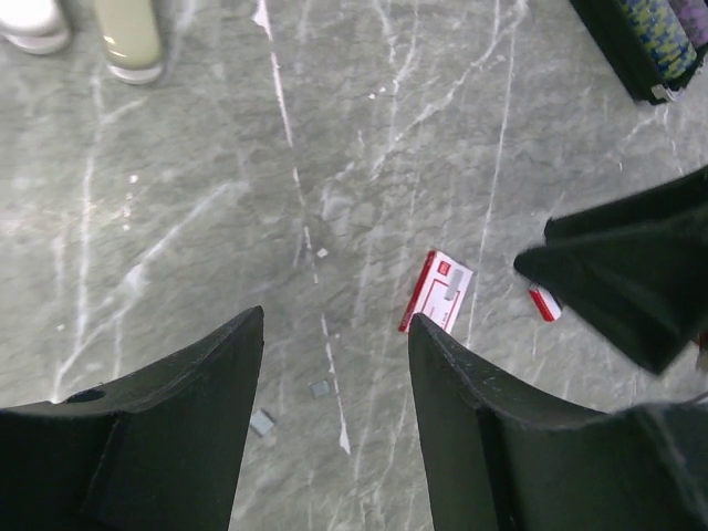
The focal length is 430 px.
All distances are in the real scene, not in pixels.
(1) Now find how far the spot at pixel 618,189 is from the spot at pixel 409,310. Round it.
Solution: Approx. 0.27 m.
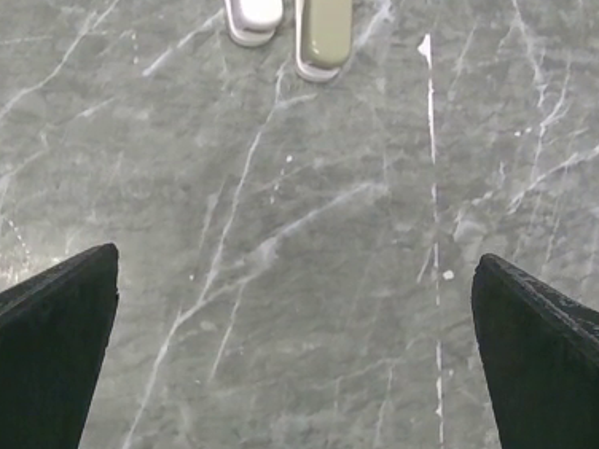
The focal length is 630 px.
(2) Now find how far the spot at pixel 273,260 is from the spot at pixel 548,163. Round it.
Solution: Approx. 0.22 m.
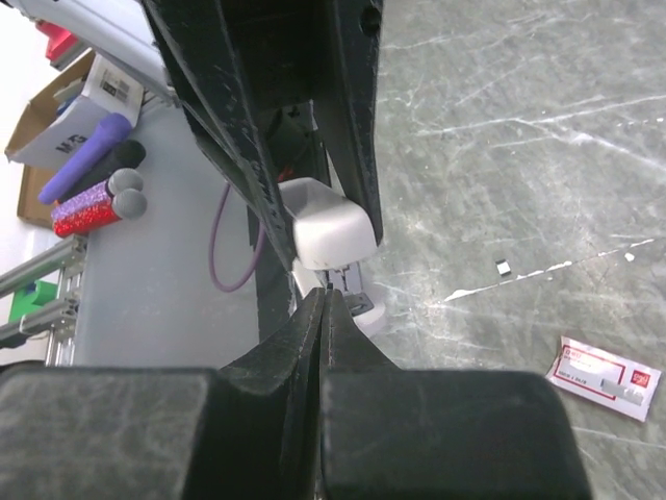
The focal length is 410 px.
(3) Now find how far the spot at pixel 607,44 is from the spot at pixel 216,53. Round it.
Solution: Approx. 0.43 m.
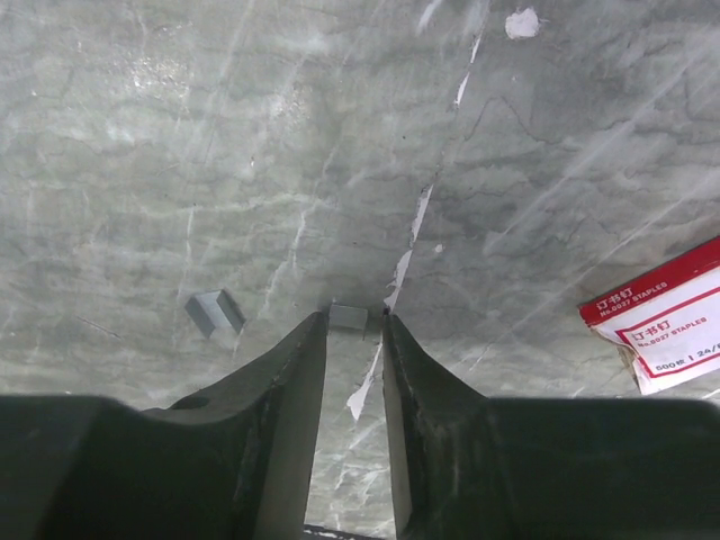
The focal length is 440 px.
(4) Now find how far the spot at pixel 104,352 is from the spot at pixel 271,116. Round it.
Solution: Approx. 0.12 m.
